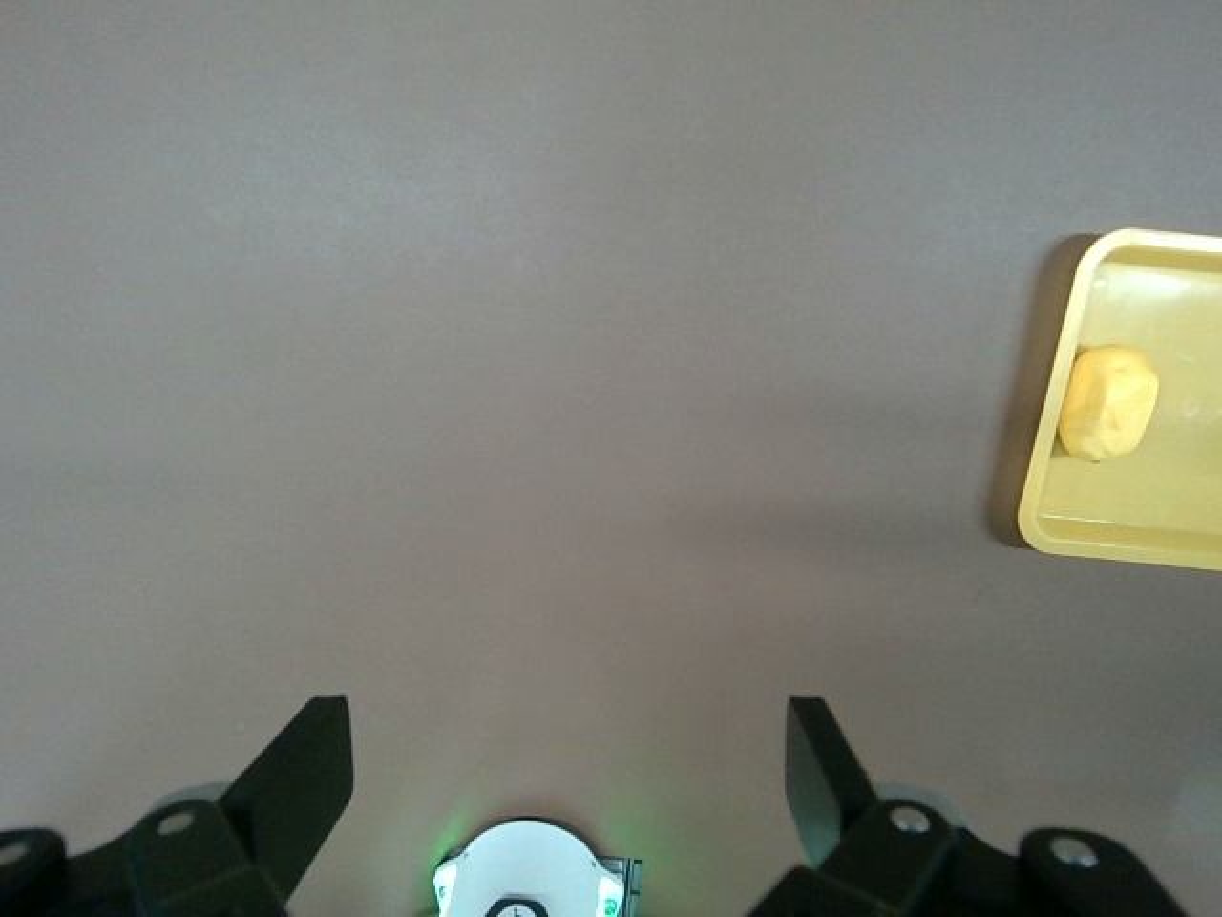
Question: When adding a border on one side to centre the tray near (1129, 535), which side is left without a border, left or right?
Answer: left

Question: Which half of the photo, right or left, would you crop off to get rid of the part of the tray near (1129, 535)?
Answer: right

